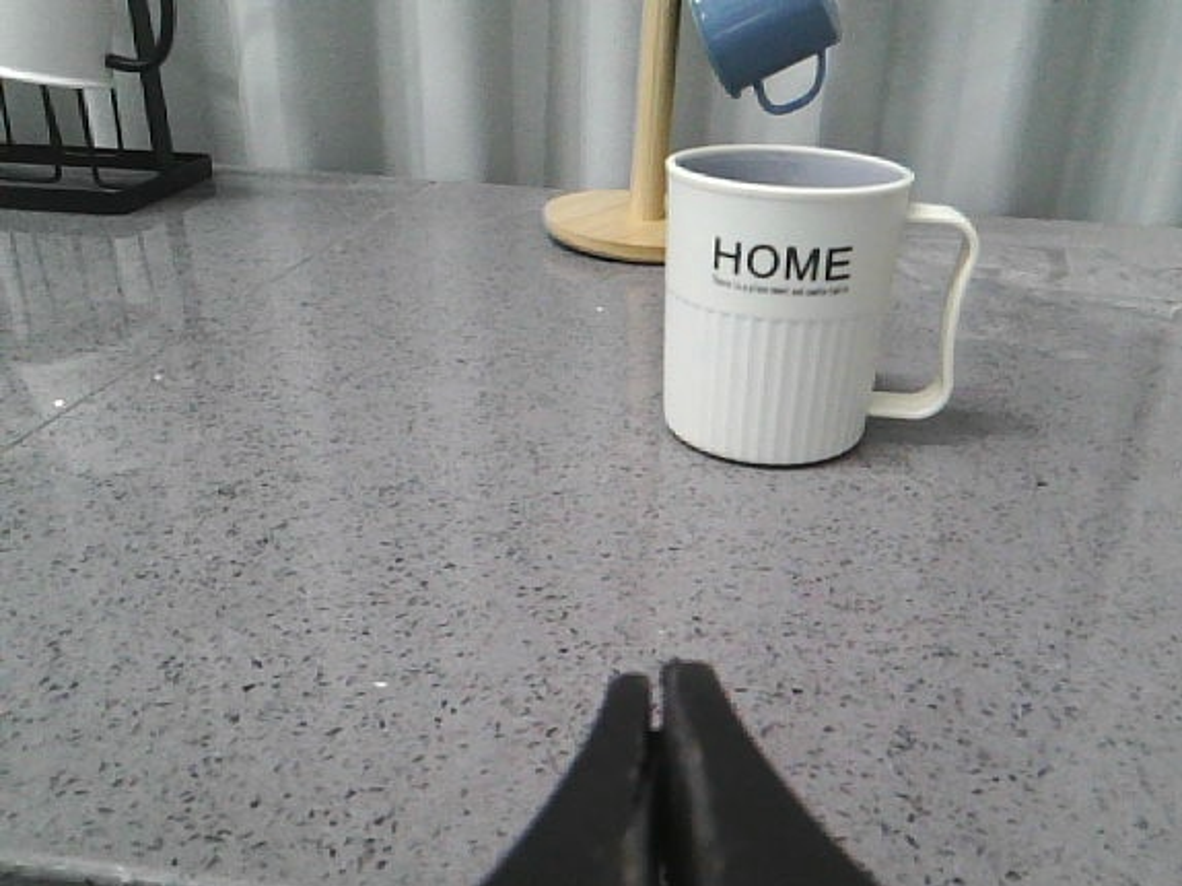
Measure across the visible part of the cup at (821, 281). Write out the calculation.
True size ≈ 11.6 cm
Endpoints: (821, 149), (821, 462)
Size in the image = 462 − 149 = 313 px
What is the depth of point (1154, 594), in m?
0.294
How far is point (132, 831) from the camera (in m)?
0.200
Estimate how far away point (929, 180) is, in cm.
75.4
